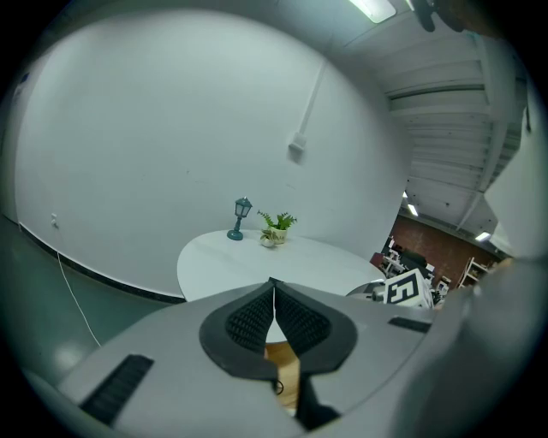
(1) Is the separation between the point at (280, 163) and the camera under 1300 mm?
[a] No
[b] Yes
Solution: b
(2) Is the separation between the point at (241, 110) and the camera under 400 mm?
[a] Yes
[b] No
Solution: b
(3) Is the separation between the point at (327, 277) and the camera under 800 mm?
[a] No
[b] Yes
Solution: b
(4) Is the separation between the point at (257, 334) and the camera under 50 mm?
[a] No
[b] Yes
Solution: a
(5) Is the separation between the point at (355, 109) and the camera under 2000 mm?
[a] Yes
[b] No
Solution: a
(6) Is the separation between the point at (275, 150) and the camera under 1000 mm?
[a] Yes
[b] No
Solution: a
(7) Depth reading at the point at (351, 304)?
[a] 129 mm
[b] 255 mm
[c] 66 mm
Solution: c
